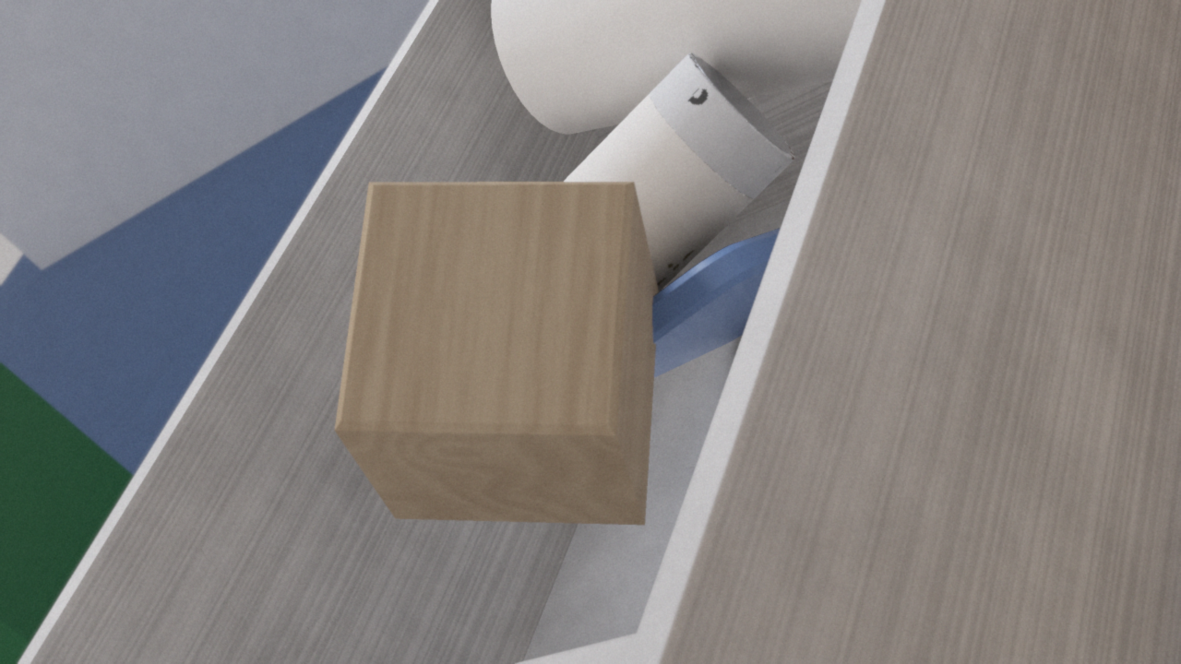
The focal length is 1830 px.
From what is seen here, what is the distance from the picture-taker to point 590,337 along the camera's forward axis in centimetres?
33.9

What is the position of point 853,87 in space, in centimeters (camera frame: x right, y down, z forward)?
(4.5, -4.2, 31.2)

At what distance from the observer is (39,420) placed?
2.220 m

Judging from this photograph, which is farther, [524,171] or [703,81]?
[524,171]

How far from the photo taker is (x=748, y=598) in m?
0.250

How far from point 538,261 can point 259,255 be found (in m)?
3.794

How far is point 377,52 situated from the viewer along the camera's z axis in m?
4.446

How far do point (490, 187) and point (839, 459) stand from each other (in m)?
0.109

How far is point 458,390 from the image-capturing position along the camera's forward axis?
1.108 feet

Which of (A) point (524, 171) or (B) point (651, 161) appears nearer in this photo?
(B) point (651, 161)

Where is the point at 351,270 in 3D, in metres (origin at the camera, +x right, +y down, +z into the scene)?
(-0.063, -0.016, 0.483)

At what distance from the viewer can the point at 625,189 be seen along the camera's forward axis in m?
0.351

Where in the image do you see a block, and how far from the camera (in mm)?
(502, 351), 340 mm

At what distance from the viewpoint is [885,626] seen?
0.892ft

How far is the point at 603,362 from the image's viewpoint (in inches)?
13.24

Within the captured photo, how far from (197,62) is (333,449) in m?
4.364

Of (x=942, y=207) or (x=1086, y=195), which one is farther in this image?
(x=1086, y=195)

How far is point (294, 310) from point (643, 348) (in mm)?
127
